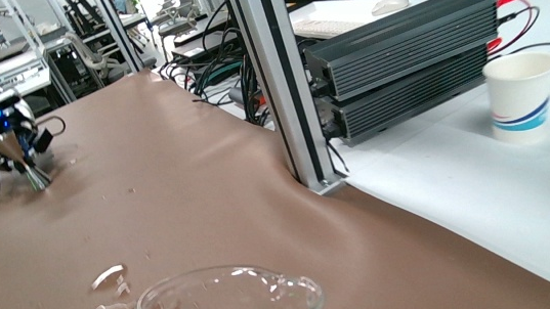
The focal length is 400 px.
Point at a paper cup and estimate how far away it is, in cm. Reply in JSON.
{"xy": [520, 97], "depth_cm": 41.5}
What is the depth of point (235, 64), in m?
1.021
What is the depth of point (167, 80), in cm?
118.7
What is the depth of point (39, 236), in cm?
62.0
